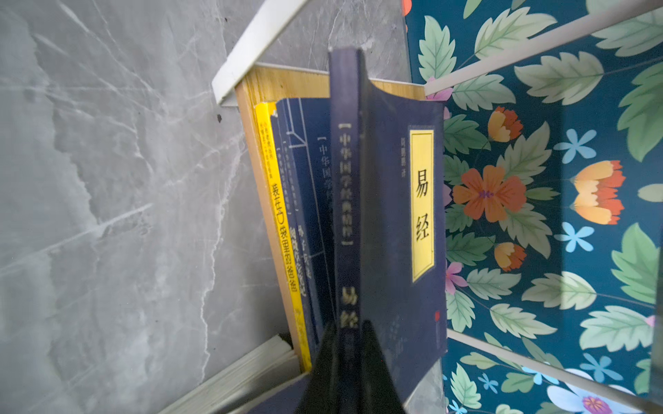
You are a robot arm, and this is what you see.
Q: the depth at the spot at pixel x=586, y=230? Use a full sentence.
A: The distance between the lens and the spot at pixel x=586, y=230 is 25.3 centimetres.
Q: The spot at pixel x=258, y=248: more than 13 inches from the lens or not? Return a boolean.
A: False
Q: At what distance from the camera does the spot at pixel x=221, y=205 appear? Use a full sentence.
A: The distance from the camera to the spot at pixel x=221, y=205 is 14.6 centimetres.
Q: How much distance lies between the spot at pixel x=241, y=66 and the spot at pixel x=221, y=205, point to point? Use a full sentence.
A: Measured in 3D, the distance from the spot at pixel x=241, y=66 to the spot at pixel x=221, y=205 is 7.9 centimetres.
